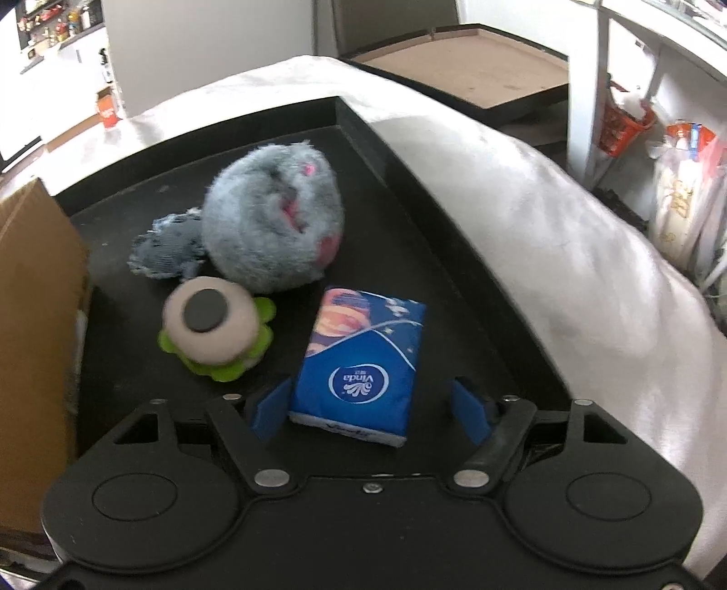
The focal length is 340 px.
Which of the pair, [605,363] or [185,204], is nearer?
[605,363]

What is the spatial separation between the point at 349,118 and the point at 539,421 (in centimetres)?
27.9

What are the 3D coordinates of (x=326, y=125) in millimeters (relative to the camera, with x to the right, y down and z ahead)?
(-45, -170, 298)

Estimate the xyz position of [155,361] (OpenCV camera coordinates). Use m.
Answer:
(-0.115, 0.033, 0.150)

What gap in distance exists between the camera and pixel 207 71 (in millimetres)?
1025

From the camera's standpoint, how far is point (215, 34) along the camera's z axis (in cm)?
92.3

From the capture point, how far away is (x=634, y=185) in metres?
0.54

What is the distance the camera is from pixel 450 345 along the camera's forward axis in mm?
166

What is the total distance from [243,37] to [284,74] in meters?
1.01

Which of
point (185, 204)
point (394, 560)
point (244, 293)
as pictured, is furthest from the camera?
point (185, 204)

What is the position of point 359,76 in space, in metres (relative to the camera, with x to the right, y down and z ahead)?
(-0.018, -0.305, 0.393)

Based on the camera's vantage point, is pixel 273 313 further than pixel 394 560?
Yes

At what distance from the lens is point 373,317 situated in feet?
0.44

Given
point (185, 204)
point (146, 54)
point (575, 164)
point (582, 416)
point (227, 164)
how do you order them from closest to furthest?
point (582, 416)
point (185, 204)
point (227, 164)
point (575, 164)
point (146, 54)

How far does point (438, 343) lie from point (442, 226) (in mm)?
67

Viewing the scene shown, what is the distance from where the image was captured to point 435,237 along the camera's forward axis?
7.71 inches

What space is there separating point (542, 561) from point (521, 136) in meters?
0.46

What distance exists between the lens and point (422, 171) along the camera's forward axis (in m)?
0.25

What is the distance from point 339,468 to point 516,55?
0.74 meters

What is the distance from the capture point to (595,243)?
209 mm

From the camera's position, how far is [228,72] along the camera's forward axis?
3.565ft

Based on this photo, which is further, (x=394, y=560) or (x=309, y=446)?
(x=309, y=446)

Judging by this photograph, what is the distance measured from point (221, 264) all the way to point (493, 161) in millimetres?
230
